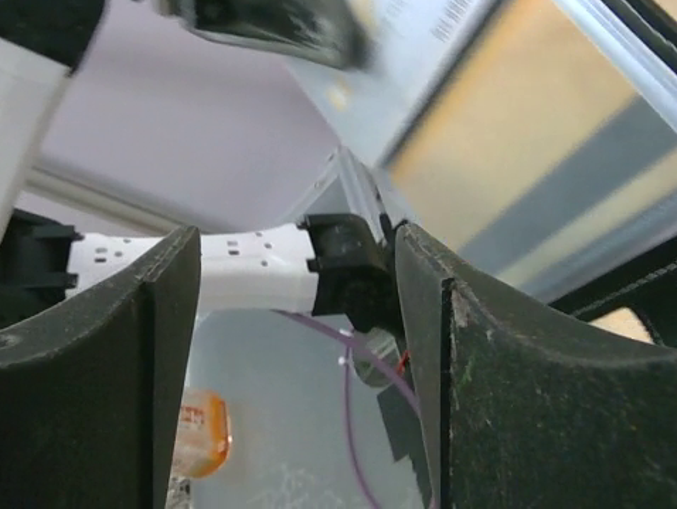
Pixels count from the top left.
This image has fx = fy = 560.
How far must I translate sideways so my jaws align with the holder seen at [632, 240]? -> right 8.3 cm
